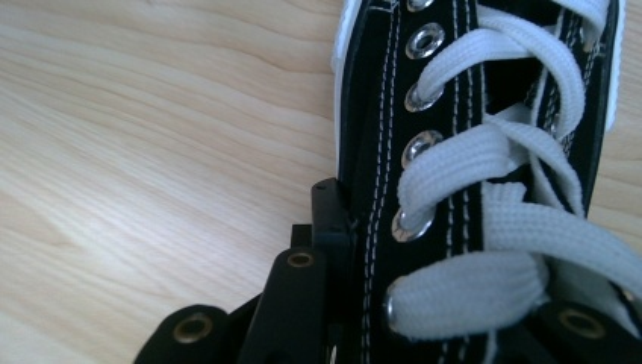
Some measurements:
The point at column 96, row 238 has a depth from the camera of 0.142 m.
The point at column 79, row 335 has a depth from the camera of 0.140 m.
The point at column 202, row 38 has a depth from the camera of 0.144 m.
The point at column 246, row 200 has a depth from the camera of 0.138 m.
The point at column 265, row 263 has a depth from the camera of 0.136 m.
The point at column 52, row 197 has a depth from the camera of 0.145 m.
